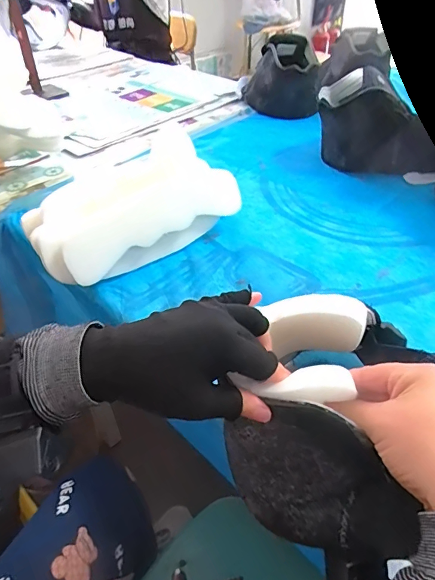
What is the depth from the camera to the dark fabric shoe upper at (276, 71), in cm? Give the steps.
Edge pixels: (281, 33), (281, 119)
Real size parallel to the image plane ≈ 20.3 cm
Size in the image = 119 - 33 = 86 px
Focal length ≈ 420 px
Depth = focal length × real size / size in the image = 420 × 20.3 / 86 = 99.1 cm
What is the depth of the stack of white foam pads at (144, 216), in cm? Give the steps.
Edge pixels: (47, 272), (228, 171)
Real size parallel to the image plane ≈ 29.6 cm
Size in the image = √((228 - 47)² + (272 - 171)²) = 207 px
Depth = focal length × real size / size in the image = 420 × 29.6 / 207 = 60.1 cm
